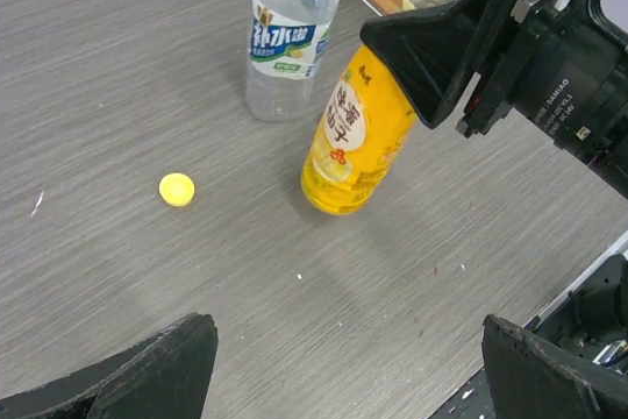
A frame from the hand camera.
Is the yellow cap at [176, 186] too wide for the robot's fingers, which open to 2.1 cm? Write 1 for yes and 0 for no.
1

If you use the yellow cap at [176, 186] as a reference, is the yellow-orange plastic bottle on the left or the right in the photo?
right

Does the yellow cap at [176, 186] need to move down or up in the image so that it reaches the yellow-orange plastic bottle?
up

